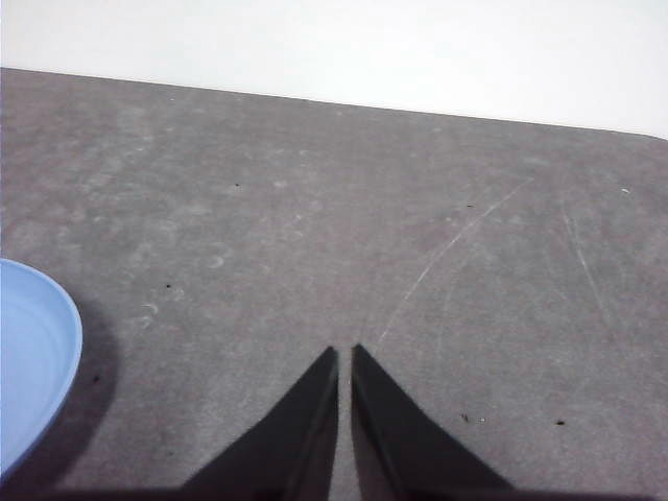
Measured left/right from the fingertips, the blue plate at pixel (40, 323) sits 16.9 centimetres to the left.
Projected onto the approach axis, the distance from the fingertips to the blue plate comes to 12.6 centimetres.
